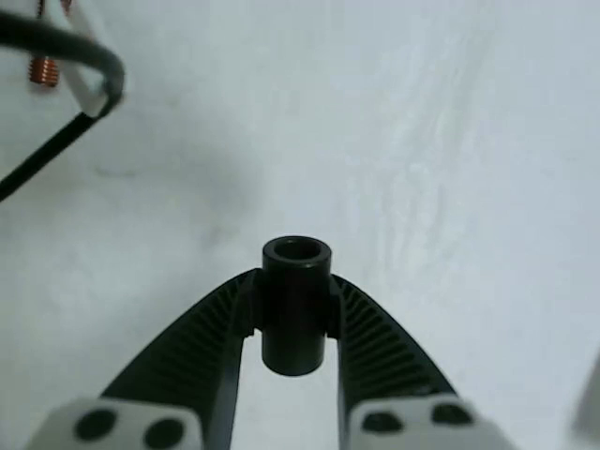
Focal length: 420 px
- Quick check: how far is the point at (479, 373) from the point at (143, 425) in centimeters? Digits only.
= 16.2
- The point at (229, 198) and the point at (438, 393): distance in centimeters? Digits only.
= 11.5
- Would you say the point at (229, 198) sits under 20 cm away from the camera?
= Yes.
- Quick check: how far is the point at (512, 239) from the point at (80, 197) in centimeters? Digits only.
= 18.0
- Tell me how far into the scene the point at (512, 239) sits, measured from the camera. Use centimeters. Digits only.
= 18.4
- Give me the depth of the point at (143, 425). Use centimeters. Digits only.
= 7.2
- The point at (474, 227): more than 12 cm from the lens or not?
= Yes.
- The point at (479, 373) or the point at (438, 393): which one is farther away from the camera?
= point at (479, 373)
